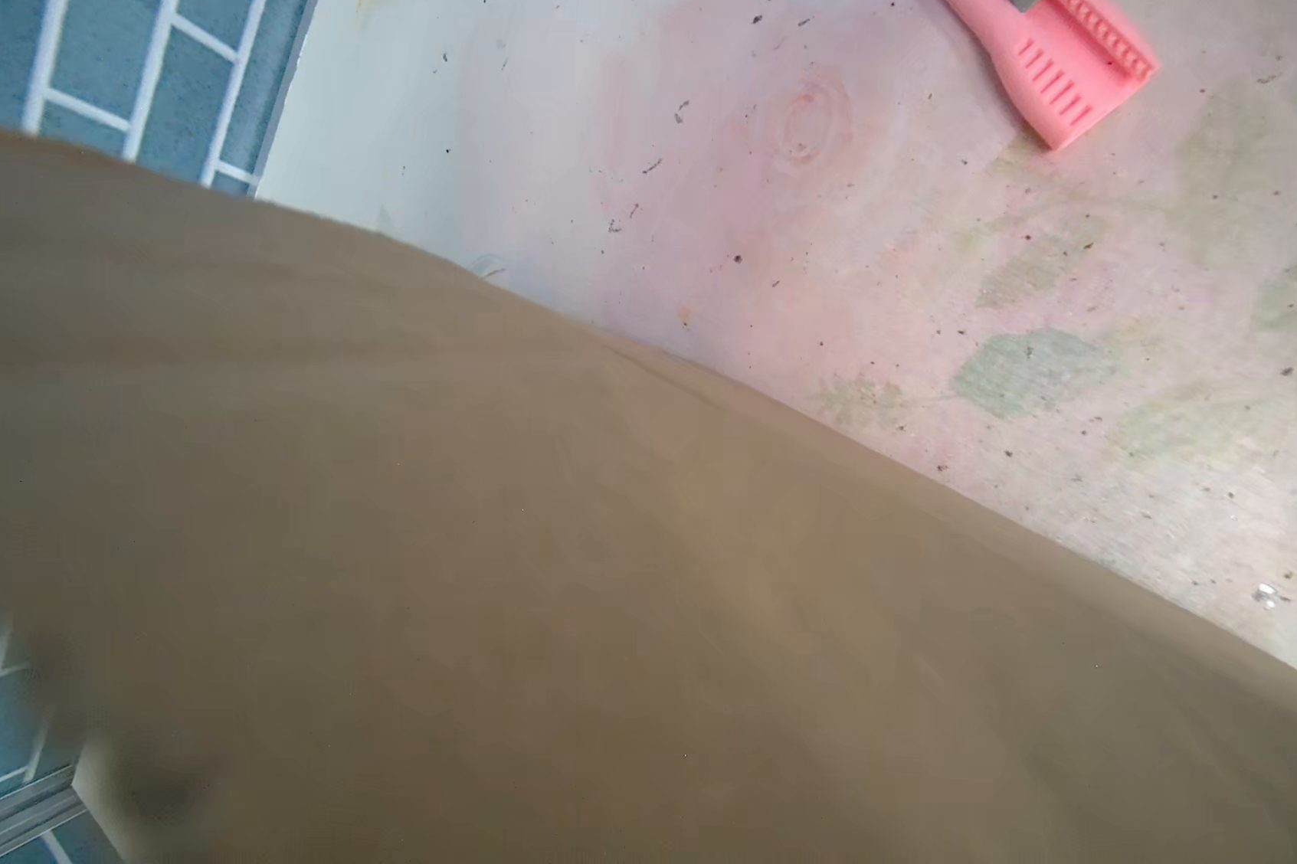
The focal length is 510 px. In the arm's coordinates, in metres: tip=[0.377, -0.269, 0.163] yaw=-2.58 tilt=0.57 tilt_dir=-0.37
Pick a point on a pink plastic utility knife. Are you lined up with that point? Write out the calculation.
Pink plastic utility knife: at (1071, 54)
Where the gripper would land: (743, 559)
Error right in the image ≈ 0.114 m
Error up in the image ≈ 0.177 m
Image right, in the arm's axes = (cos(yaw), sin(yaw)) = (cos(-2.58), sin(-2.58)) = (-0.846, -0.533)
Image up, in the arm's axes = (-sin(yaw), cos(yaw)) = (0.533, -0.846)
Move = error right × image right + error up × image up = 0.114 × (-0.846, -0.533) + 0.177 × (0.533, -0.846) = (-0.002, -0.211) m
Goal = tip + move = (0.377, -0.269) + (-0.002, -0.211) = (0.375, -0.480) m
Distance to move = √((-0.002)² + (-0.211)²) = 0.211 m
Lined up (within 0.02 m)? 0.211 ≥ 0.02, so no
